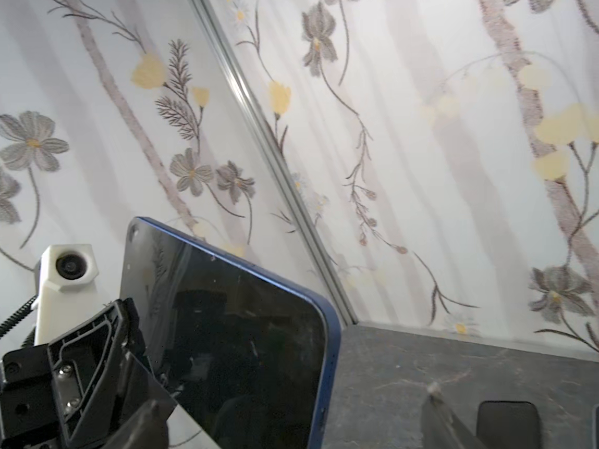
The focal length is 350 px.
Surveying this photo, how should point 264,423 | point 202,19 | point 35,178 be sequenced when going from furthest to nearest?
point 202,19 → point 35,178 → point 264,423

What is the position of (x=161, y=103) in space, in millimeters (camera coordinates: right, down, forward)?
(-305, -252, 770)

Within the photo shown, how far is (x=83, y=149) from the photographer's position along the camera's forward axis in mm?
674

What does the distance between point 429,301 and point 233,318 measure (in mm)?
707

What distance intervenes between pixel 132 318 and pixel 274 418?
11.3 centimetres

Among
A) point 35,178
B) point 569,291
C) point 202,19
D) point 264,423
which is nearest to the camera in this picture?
point 264,423

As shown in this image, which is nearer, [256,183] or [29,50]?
[29,50]

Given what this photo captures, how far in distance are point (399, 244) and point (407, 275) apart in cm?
7.2

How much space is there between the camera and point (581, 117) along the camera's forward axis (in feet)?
1.505

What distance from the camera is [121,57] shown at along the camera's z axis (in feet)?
2.394

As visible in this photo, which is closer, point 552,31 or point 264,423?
point 264,423

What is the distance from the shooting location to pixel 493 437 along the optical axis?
18.92 inches

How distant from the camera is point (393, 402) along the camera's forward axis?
2.080 feet

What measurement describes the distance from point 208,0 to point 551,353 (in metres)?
0.969

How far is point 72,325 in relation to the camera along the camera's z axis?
26.1 centimetres

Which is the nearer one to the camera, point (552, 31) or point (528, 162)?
point (552, 31)

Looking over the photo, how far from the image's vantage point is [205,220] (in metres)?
0.802

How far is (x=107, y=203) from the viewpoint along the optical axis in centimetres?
68.9

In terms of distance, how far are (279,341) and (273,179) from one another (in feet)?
2.631

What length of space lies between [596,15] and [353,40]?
339 mm

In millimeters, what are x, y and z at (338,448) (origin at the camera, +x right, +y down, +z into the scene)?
(64, 352, 601)

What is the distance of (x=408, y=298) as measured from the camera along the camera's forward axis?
80.6 cm

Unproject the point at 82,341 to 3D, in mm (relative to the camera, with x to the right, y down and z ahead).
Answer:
(-136, 69, 218)
